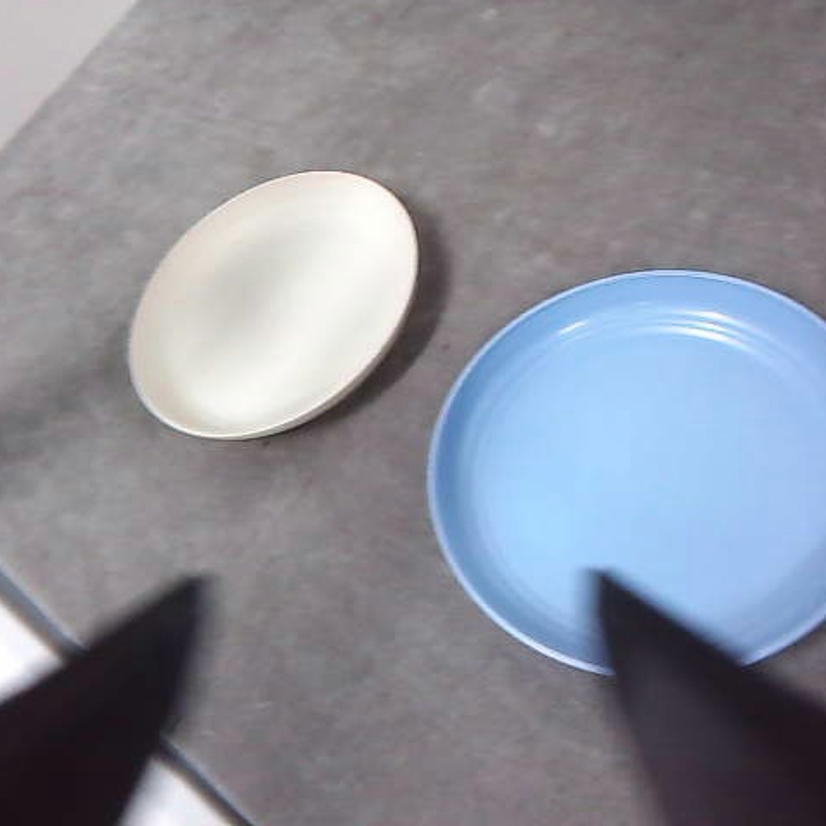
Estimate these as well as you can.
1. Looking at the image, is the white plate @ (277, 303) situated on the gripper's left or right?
left
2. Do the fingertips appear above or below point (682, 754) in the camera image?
above
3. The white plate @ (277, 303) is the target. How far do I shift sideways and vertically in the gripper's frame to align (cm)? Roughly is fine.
left: 8 centimeters / down: 5 centimeters
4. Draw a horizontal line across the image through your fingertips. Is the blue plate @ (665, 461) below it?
no
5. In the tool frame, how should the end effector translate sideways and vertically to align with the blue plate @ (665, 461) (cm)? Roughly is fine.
right: 13 centimeters / down: 8 centimeters
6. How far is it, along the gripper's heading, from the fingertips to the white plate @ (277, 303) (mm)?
around 401 millimeters
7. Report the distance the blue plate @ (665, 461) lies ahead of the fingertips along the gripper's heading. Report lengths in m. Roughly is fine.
around 0.23 meters
